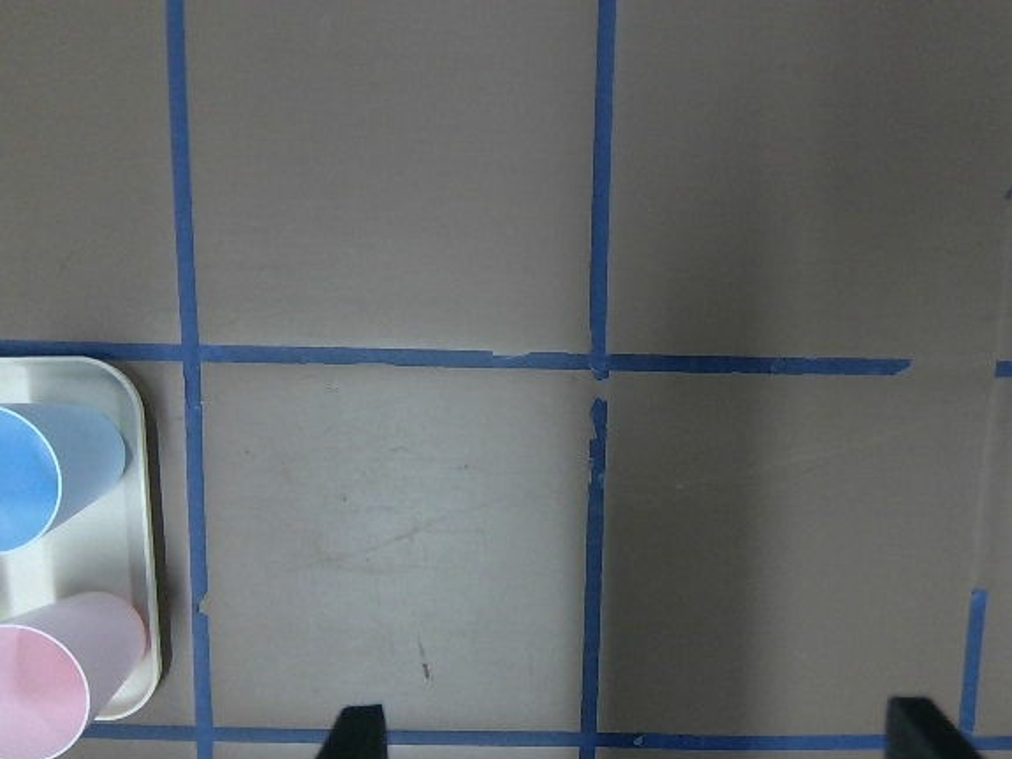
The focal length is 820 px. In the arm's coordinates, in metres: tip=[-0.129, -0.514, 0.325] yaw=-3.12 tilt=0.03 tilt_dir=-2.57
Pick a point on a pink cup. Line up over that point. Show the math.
Pink cup: at (73, 650)
Where the gripper would land: (580, 466)
Offset right in the picture ≈ -0.267 m
Offset up in the picture ≈ -0.077 m
Picture right, in the arm's axes = (cos(yaw), sin(yaw)) = (cos(-3.12), sin(-3.12)) = (-1.000, -0.022)
Picture up, in the arm's axes = (-sin(yaw), cos(yaw)) = (0.022, -1.000)
Move = offset right * picture right + offset up * picture up = -0.267 * (-1.000, -0.022) + (-0.077) * (0.022, -1.000) = (0.265, 0.083) m
Target = tip + move = (-0.129, -0.514) + (0.265, 0.083) = (0.136, -0.431) m
Length of the move = sqrt(0.265^2 + 0.083^2) = 0.278 m
Lined up to begin with (within 0.02 m)? 0.278 >= 0.02, so no
